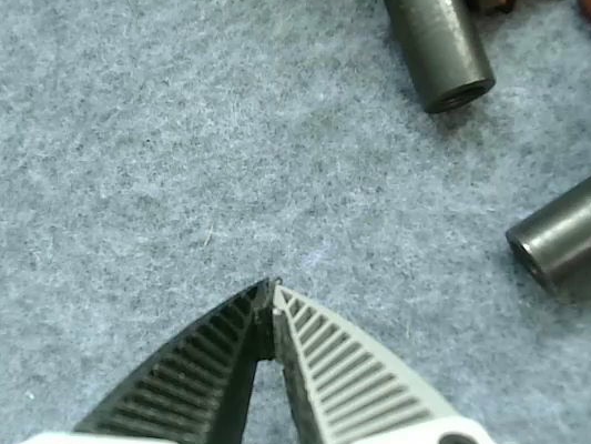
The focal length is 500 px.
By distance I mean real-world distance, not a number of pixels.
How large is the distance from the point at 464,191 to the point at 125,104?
0.10 meters

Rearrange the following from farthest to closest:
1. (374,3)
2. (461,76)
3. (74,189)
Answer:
(74,189), (374,3), (461,76)

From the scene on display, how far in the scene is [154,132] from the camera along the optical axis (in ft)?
0.49

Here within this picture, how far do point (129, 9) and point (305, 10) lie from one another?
5.6 cm

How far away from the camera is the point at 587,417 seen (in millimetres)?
118

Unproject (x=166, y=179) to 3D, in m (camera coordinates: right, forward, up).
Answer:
(-0.038, 0.148, 0.013)

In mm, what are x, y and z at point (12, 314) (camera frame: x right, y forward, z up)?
(-89, 160, -29)

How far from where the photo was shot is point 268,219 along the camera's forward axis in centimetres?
14.0

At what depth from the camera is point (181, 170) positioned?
147 millimetres

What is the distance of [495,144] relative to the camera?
126 millimetres

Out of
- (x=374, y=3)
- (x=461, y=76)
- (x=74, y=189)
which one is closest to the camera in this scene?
(x=461, y=76)

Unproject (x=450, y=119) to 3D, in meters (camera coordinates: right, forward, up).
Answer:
(0.040, 0.129, 0.027)

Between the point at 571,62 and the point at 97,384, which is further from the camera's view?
the point at 97,384

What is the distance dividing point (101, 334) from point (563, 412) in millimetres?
127

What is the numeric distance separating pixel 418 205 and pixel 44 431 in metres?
0.13

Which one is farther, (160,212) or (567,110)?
(160,212)

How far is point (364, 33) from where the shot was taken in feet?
0.44

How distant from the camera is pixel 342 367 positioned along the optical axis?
0.09 meters

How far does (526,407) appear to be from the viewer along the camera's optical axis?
0.12 meters

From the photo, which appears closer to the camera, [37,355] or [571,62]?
[571,62]

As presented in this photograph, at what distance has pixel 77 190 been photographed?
0.16 meters

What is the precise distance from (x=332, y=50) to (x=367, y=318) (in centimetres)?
7.3

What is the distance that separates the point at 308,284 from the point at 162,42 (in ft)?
0.28
